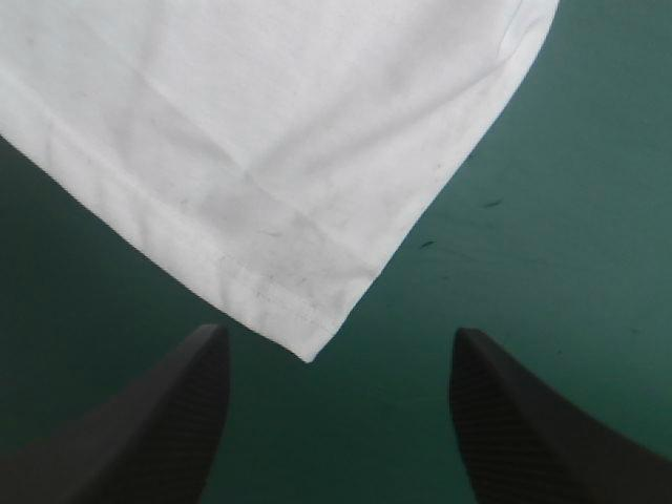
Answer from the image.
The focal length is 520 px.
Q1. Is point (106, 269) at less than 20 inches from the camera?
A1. yes

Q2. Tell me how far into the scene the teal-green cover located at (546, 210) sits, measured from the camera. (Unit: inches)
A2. about 8.6 inches

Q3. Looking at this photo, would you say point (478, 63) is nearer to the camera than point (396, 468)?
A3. yes

